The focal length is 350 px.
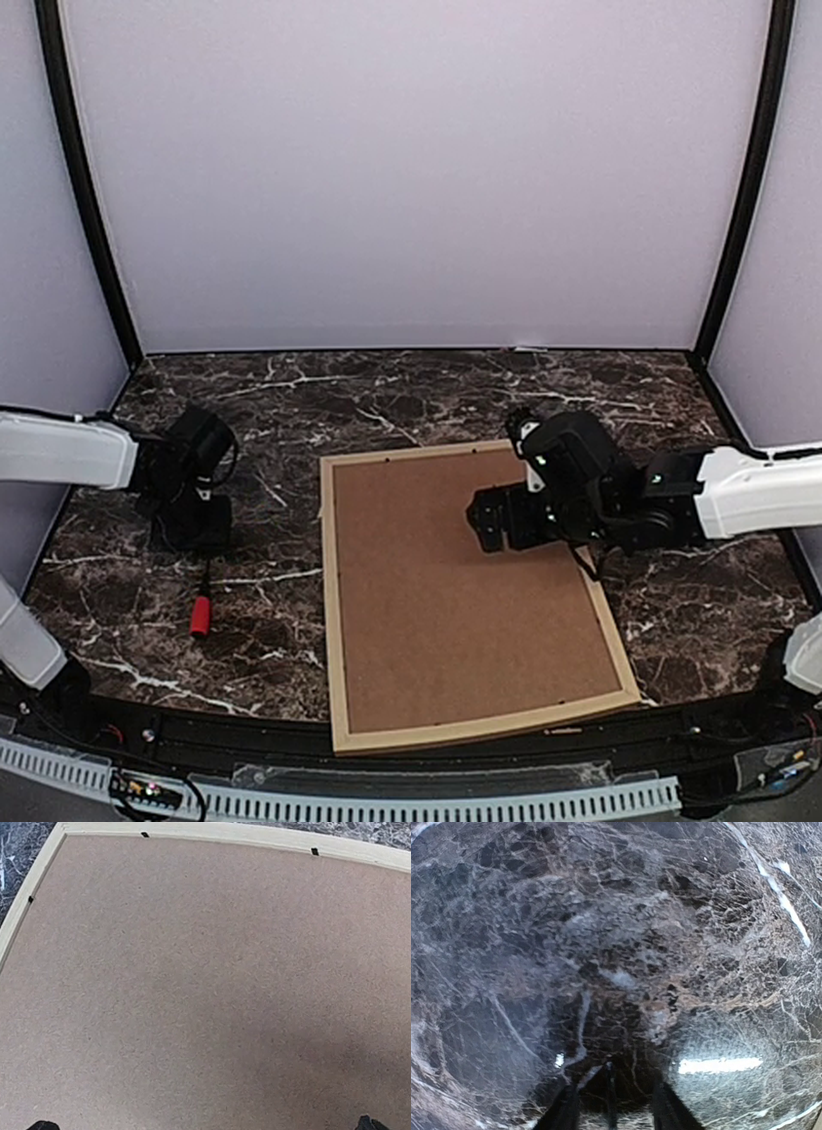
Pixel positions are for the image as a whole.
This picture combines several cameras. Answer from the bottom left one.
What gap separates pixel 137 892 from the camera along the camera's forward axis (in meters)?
0.244

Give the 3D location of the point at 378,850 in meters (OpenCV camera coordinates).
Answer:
(0.123, -0.089, 0.219)

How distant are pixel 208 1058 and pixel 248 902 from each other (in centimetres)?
10.3

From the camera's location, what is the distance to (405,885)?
210 mm

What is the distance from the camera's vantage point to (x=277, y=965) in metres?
0.208

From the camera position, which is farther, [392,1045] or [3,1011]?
[3,1011]

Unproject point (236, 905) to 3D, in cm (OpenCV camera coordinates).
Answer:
(2.1, -4.6, 22.7)

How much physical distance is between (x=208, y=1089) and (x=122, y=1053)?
57mm

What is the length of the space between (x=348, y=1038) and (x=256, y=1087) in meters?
0.059

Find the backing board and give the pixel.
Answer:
[214,977]

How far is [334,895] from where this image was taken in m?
0.217

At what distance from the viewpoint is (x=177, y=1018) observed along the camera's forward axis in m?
0.208

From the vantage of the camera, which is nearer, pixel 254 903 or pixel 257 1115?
pixel 257 1115

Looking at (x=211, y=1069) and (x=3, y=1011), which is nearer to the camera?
(x=211, y=1069)

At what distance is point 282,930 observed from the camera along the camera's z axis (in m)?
0.215

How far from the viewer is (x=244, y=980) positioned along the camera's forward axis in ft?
0.685

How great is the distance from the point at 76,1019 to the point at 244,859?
15.8cm

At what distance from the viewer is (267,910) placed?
0.727 feet
